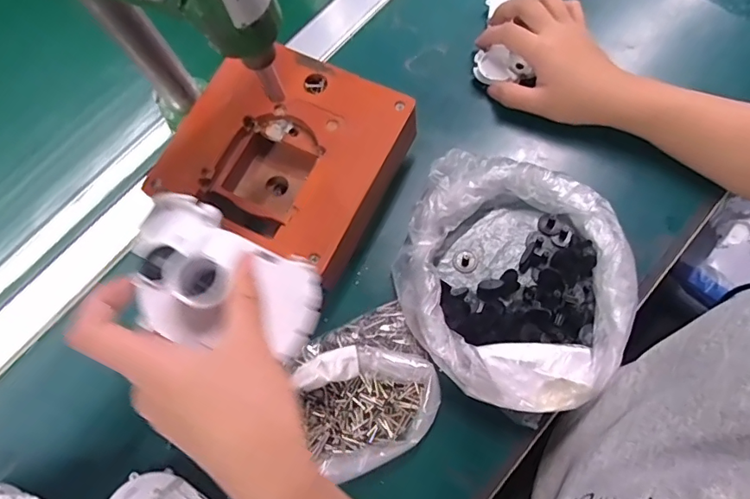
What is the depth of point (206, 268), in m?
0.24
